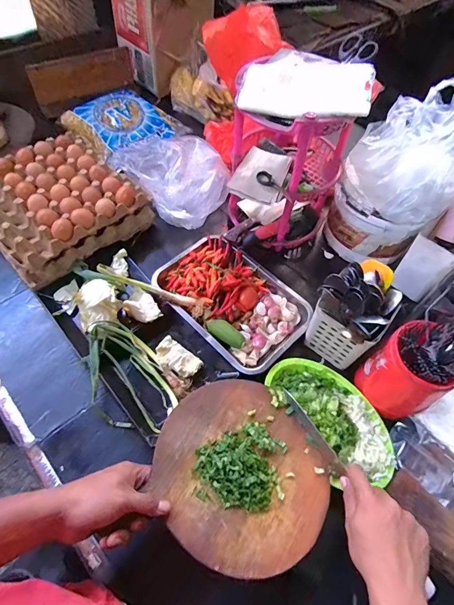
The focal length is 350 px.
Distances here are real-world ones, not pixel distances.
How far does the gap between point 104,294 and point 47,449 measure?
0.898 ft

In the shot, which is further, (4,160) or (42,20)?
(42,20)

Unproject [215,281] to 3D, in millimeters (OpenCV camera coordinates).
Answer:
(-23, -42, 699)

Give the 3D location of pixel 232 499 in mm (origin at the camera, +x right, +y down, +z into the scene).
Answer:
(8, 269, 473)

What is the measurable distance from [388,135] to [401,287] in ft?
0.96

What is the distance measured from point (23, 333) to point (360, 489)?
633mm

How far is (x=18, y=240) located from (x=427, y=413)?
2.626ft

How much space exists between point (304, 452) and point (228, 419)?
0.13 m

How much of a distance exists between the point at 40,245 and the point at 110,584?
0.59 meters

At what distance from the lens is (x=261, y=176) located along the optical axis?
2.277 ft

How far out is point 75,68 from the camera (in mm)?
1057

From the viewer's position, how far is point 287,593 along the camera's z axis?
1.598 ft

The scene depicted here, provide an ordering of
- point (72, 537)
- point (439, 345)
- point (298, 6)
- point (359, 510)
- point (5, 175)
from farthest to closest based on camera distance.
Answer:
1. point (298, 6)
2. point (5, 175)
3. point (439, 345)
4. point (359, 510)
5. point (72, 537)

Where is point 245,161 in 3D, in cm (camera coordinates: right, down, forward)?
(3.8, -29.0, 71.2)

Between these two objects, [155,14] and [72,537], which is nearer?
[72,537]

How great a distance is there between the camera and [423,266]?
669mm

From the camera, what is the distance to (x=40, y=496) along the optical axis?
1.292ft

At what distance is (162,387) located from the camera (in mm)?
617

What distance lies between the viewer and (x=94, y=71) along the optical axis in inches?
41.82

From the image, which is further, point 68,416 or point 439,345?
point 68,416

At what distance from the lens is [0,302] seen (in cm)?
70.6

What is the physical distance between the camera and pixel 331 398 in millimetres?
585

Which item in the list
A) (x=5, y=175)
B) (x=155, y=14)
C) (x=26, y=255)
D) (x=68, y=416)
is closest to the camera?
(x=68, y=416)
